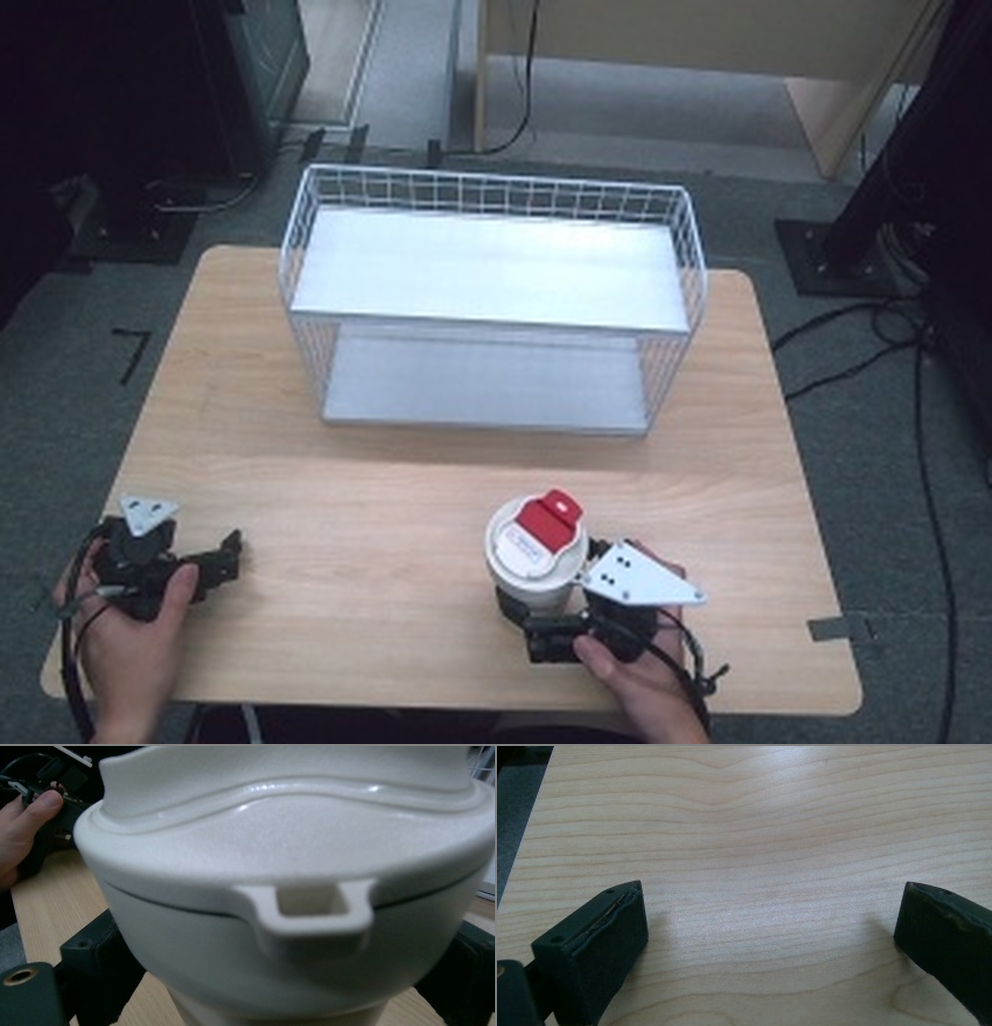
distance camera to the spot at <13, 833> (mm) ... 286
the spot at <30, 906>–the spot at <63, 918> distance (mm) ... 60
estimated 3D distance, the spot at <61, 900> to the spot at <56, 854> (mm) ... 133
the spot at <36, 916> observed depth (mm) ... 273
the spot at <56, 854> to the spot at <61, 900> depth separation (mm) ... 90
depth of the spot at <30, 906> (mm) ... 288
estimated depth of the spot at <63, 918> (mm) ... 264
